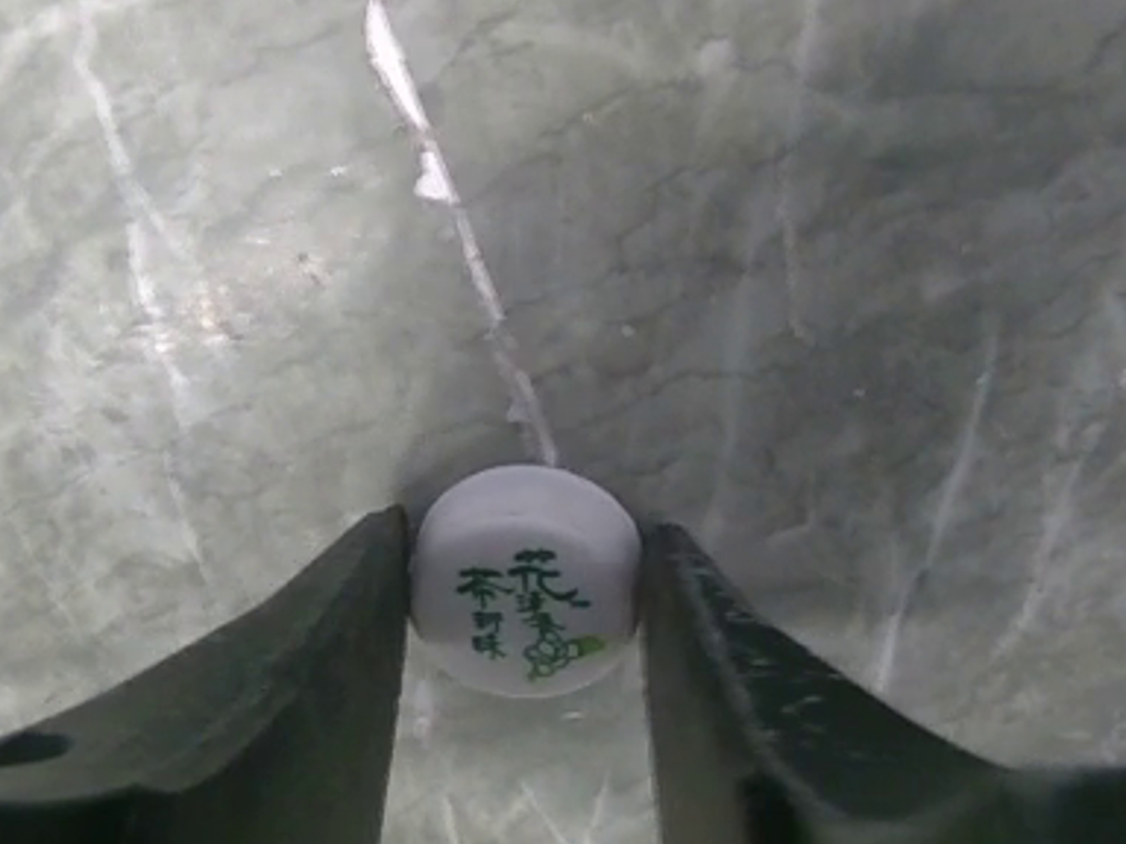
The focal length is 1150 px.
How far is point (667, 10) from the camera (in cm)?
12.0
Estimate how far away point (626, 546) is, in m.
0.146
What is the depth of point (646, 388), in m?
0.141
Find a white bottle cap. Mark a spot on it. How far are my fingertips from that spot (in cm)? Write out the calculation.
Where the fingertips would meet: pixel (528, 542), depth ≈ 14.9 cm
White bottle cap: pixel (523, 602), depth ≈ 14.5 cm
Forward = object depth − fingertip depth = 14.5 − 14.9 = -0.4 cm
Right of the fingertips ≈ 0.0 cm
Down from the fingertips ≈ 0.7 cm
Distance = √(forward² + right² + down²) = √((-0.4)² + 0.0² + 0.7²) = 0.8 cm
